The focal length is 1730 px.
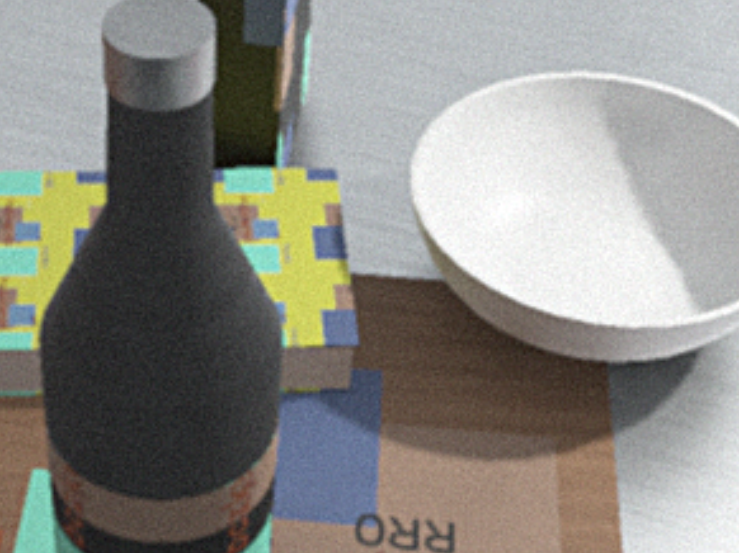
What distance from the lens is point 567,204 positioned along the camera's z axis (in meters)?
0.87

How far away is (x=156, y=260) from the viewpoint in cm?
48.7

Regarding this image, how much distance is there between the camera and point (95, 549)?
1.818 feet

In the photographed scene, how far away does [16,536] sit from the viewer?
0.70 m

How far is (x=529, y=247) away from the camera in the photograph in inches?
33.32

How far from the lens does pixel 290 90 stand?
2.795ft

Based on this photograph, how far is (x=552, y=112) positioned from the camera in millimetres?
863

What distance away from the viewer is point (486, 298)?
750mm

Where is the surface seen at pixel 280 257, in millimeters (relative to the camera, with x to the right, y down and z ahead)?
(-41, -9, 790)

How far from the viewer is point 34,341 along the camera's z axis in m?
0.74
